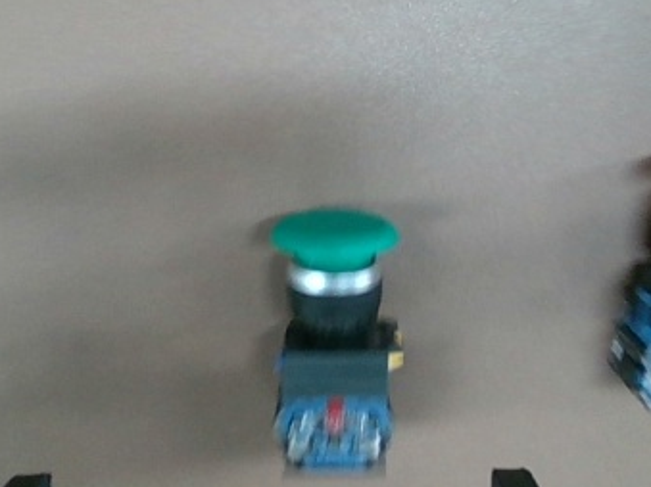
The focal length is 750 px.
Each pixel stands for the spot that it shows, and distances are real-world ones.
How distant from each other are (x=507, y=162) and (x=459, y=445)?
3.92 inches

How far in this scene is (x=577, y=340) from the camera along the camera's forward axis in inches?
9.91

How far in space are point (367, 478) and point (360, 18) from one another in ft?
0.51

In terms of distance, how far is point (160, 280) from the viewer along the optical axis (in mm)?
246

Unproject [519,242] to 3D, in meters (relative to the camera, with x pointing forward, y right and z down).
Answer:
(0.244, 0.063, 0.000)

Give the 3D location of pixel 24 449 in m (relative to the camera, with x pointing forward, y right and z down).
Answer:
(0.259, -0.105, 0.071)

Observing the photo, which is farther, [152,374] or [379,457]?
[152,374]

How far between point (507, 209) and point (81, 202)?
138 mm

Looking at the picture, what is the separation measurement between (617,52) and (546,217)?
0.185 ft

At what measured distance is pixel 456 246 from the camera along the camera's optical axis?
0.801 feet

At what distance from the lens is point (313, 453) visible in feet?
0.75

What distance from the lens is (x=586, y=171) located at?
9.40 inches

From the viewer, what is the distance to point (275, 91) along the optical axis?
9.13 inches

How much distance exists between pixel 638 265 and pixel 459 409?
0.08 metres

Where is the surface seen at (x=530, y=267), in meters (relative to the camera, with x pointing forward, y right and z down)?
(0.246, 0.068, 0.008)

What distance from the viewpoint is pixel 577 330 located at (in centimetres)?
25.1

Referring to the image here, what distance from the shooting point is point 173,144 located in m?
0.23

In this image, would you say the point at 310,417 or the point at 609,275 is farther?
the point at 609,275

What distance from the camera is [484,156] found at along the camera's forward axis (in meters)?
0.24

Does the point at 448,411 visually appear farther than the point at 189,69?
Yes
